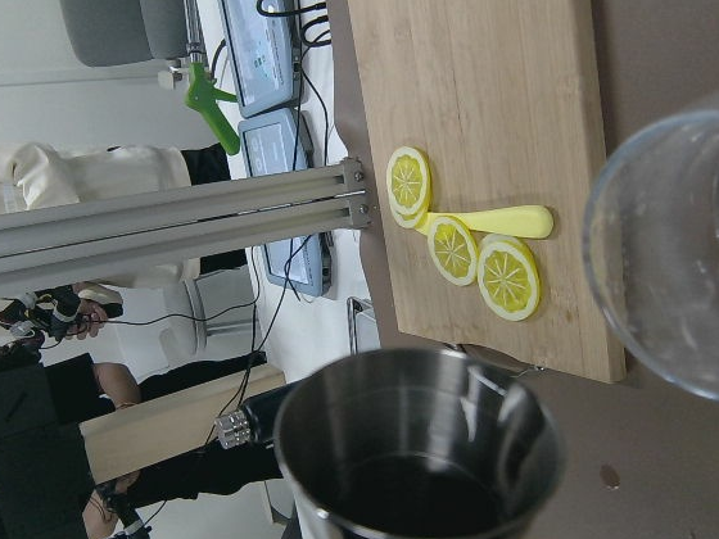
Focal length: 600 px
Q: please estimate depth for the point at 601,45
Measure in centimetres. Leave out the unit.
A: 34.9
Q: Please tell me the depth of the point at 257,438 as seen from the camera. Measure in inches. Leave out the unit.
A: 34.7
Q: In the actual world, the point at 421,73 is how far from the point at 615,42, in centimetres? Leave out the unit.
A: 16.1
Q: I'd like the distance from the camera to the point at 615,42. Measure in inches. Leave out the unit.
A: 13.4
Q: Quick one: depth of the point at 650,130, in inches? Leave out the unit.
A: 5.0
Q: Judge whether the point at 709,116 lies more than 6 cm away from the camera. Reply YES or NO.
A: YES
